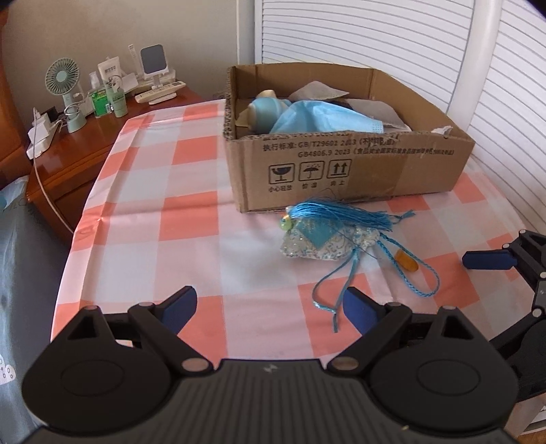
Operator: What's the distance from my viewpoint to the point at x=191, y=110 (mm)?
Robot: approx. 371 mm
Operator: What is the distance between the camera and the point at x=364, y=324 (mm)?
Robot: approx. 103 mm
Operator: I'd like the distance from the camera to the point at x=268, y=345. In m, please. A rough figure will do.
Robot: approx. 0.16 m
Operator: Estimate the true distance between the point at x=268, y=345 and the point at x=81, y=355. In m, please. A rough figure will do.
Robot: approx. 0.13 m
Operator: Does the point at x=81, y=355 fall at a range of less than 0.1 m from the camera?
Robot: yep
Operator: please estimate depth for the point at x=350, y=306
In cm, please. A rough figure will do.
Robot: approx. 12 cm
